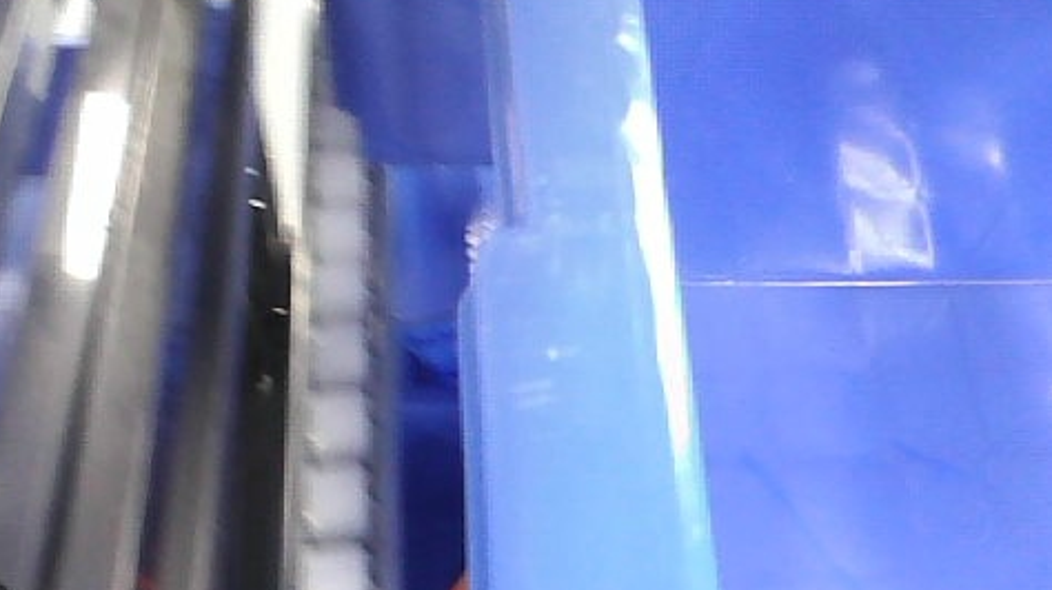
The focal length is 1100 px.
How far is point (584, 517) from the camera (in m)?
0.10
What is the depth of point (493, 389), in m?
0.10
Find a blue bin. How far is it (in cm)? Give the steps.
Position in the image: (580, 475)
Opposite edges: (468, 508), (703, 492)
Size in pixels = sqrt((703 - 468)^2 + (508 - 492)^2) = 236 px
Real size: about 2.1 cm
Distance = focal length * real size / size in pixels = 1100 * 2.1 / 236 = 9.8 cm
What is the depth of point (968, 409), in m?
0.32
